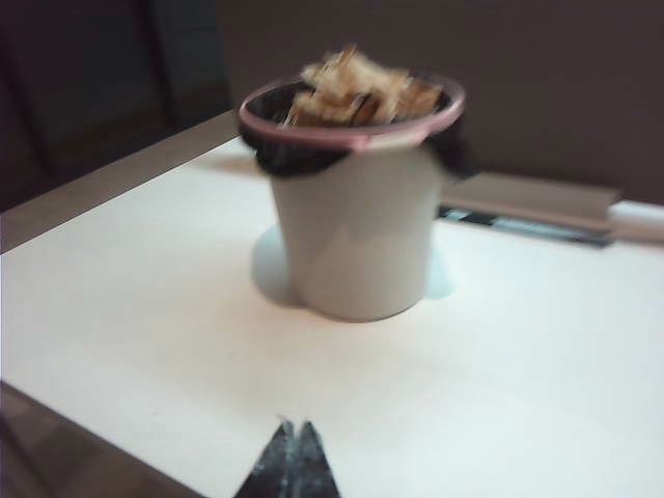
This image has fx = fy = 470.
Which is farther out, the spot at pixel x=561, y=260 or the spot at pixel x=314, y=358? The spot at pixel x=561, y=260.
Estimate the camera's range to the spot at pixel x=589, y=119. About 28.9 in.
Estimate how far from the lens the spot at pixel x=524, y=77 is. About 29.5 in.
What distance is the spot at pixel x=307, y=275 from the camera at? About 22.6 in.
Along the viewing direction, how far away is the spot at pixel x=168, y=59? About 141.4 in.
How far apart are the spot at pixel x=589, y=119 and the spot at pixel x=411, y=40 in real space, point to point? About 12.4 in.
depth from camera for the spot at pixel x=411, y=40 About 31.6 in.
